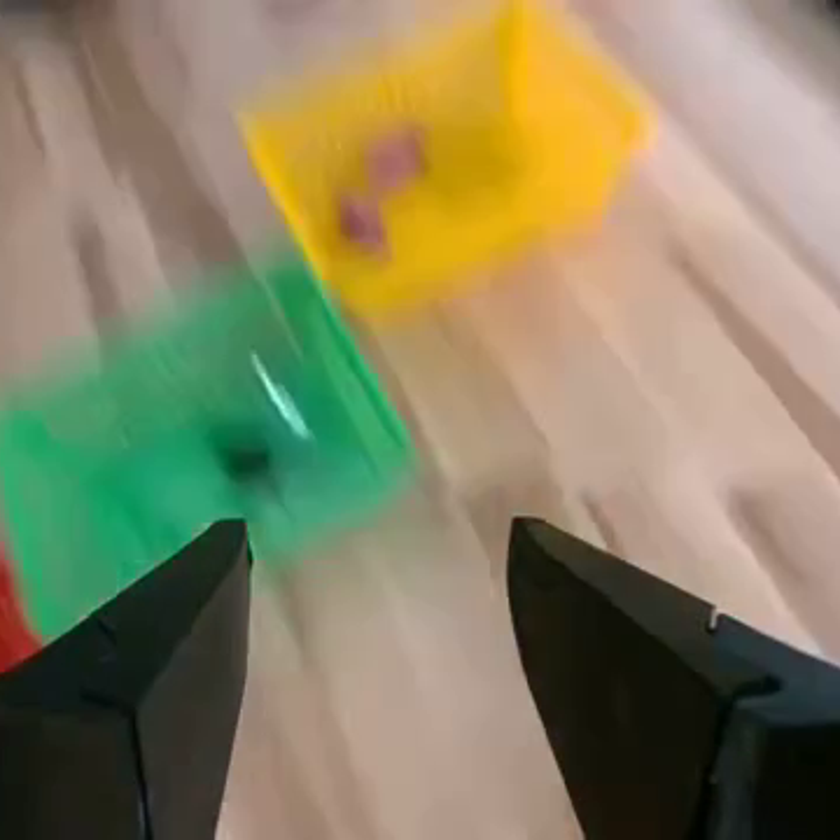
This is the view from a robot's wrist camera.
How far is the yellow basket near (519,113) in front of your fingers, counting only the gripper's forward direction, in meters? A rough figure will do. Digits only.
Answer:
0.33
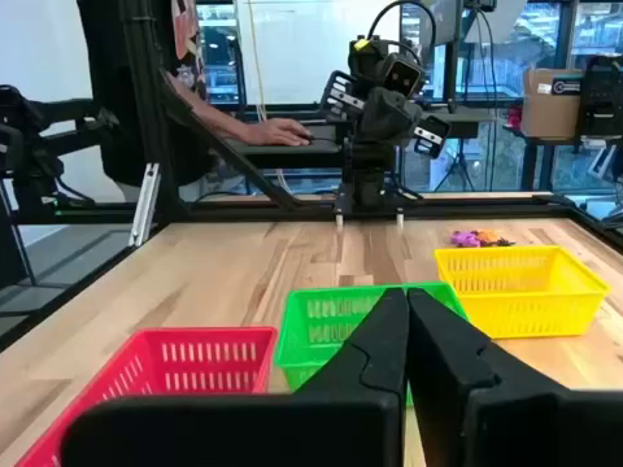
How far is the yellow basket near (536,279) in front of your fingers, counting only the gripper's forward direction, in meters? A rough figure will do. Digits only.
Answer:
0.35
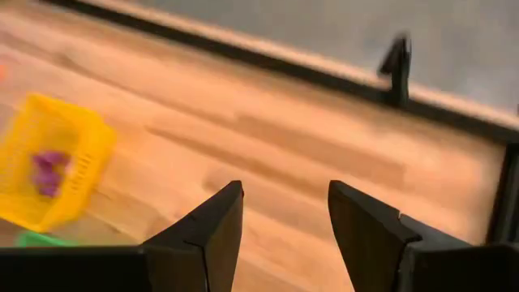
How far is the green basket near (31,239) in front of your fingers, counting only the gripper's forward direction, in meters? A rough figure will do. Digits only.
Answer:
0.14
